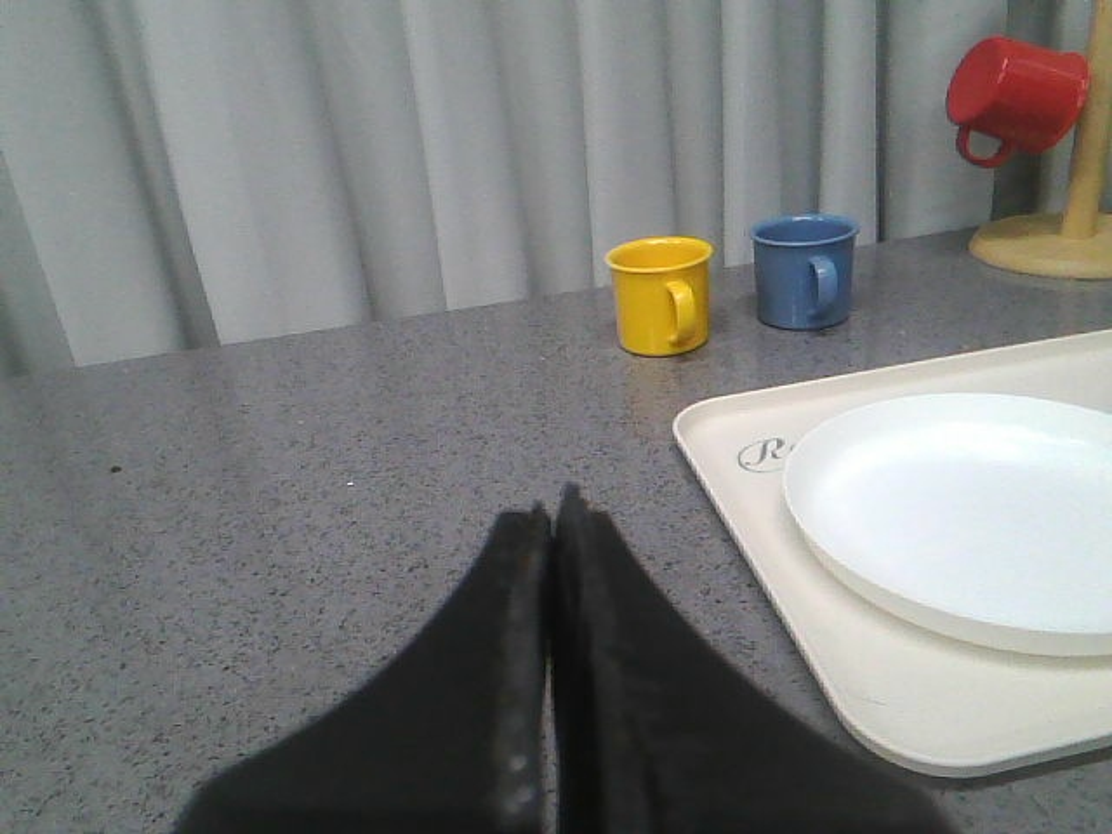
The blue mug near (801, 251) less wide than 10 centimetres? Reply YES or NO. YES
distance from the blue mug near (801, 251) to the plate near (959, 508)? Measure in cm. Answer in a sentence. They're about 25.1 centimetres apart.
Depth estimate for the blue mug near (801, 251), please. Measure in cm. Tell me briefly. Somewhere near 60.6 centimetres.
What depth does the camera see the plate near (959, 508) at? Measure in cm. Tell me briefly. 40.8 centimetres or so.
